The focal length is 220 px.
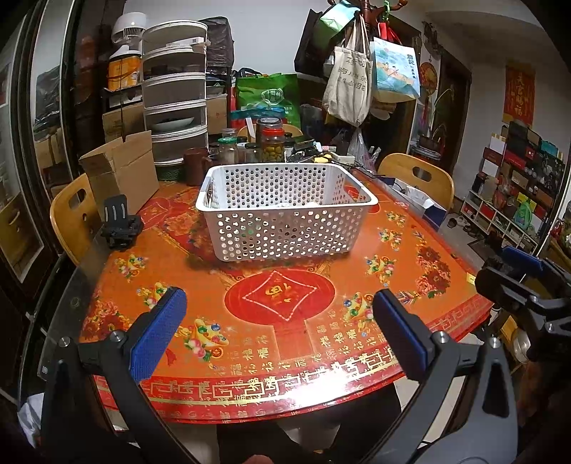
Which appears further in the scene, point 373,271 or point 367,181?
point 367,181

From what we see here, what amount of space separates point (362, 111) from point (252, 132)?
625 millimetres

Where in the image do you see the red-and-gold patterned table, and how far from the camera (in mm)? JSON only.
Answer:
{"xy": [285, 306], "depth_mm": 332}

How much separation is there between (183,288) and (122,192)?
321mm

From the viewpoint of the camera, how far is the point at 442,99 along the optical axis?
184.6cm

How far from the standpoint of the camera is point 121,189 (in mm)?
450

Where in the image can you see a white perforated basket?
(285,207)

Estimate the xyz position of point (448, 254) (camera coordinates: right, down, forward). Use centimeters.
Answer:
(43.6, 7.3, 44.1)

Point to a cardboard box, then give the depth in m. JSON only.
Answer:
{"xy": [125, 167], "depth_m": 0.454}

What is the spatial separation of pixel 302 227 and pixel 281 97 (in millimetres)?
1128

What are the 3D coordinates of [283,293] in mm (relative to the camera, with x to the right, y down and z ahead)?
(7, 112, 354)

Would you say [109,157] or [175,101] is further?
[175,101]

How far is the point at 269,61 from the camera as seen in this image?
128.6cm

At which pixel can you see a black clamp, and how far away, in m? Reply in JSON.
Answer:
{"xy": [119, 222], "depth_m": 0.405}

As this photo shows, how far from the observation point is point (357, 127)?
1.081 m

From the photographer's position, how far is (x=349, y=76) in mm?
862

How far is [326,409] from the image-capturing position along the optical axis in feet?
0.649

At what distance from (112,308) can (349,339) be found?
398 millimetres

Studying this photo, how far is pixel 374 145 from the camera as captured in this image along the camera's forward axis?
118.1 centimetres

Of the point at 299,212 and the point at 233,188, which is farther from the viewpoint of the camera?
the point at 233,188

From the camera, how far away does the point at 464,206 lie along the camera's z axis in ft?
7.460
